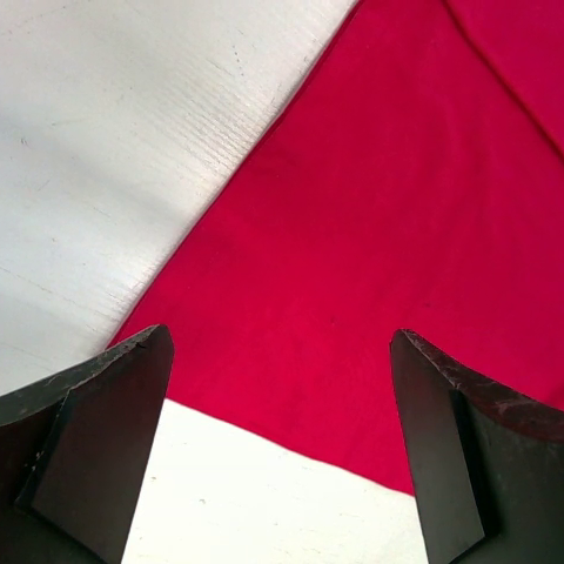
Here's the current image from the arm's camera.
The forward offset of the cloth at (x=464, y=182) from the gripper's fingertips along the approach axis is 0.132m.
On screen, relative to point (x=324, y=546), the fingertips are higher.
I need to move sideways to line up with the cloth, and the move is 0.101m to the right.
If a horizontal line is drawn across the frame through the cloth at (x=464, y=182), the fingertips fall below it.
